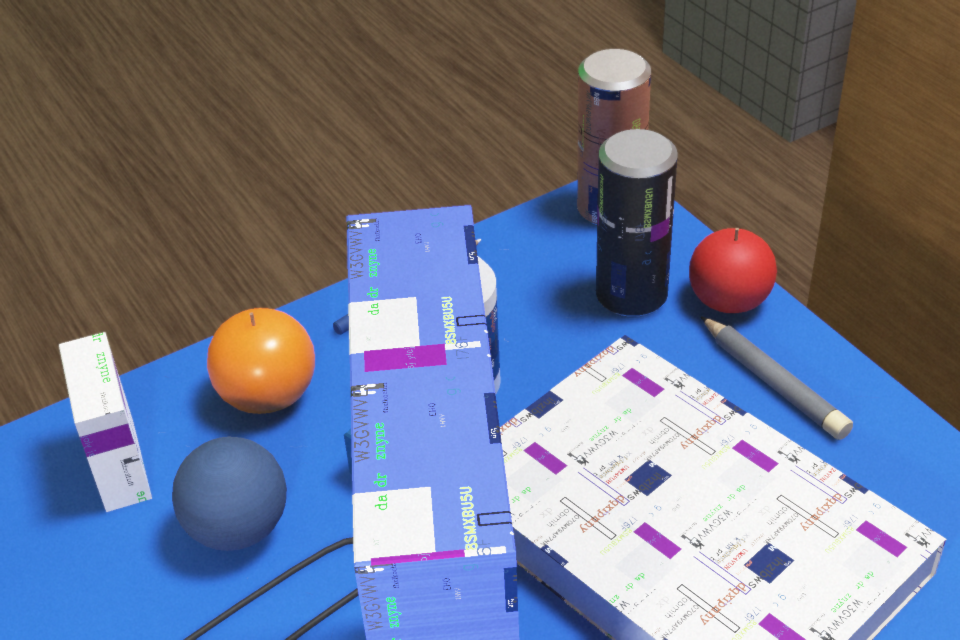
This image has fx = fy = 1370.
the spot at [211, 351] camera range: 36 in
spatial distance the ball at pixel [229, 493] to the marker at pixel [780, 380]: 15 in
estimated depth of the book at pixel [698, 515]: 32 in
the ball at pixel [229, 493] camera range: 32 in
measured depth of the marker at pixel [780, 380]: 37 in
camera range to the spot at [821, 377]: 37 in
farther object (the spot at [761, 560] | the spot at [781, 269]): The spot at [781, 269]
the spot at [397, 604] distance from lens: 19 in
